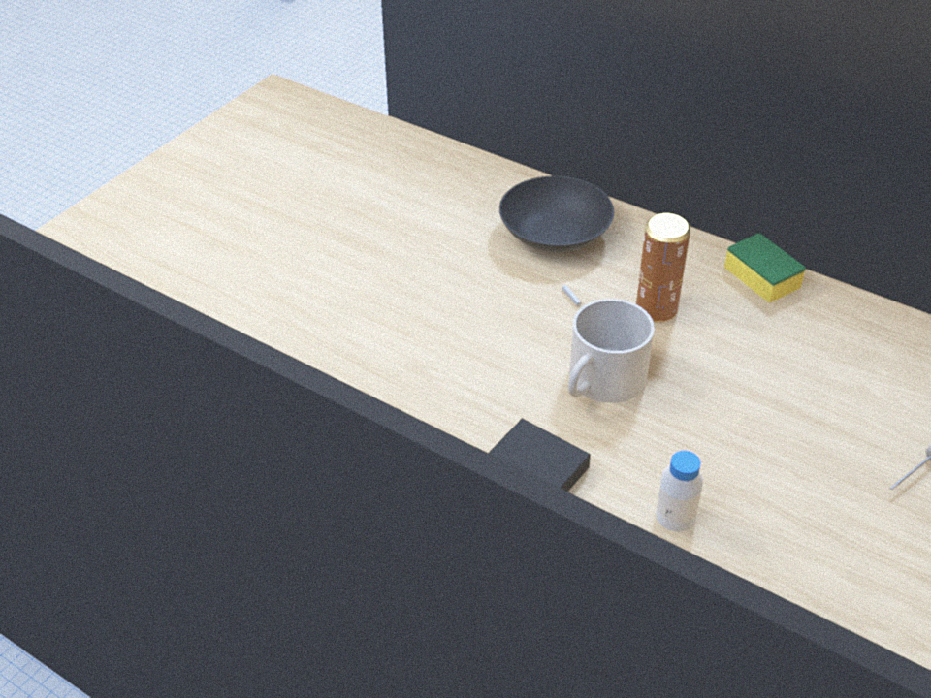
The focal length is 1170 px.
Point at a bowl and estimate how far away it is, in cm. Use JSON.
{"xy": [556, 212], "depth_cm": 161.1}
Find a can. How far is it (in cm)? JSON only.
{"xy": [662, 266], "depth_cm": 138.7}
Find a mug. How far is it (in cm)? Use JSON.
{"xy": [606, 366], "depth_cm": 131.5}
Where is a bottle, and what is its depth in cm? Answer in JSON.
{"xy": [680, 491], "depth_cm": 117.6}
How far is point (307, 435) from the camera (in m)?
0.91
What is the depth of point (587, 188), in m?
1.60
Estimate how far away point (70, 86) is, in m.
3.03
